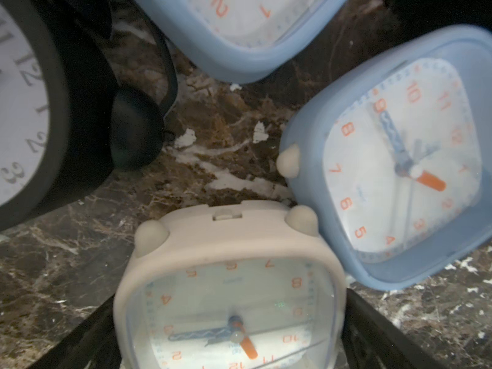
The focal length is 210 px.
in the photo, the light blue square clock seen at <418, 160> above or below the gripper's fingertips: above
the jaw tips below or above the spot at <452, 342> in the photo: above
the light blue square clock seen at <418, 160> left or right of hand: right
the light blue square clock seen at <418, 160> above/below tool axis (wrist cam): 55 millimetres up
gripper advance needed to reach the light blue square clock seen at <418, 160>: 25 millimetres
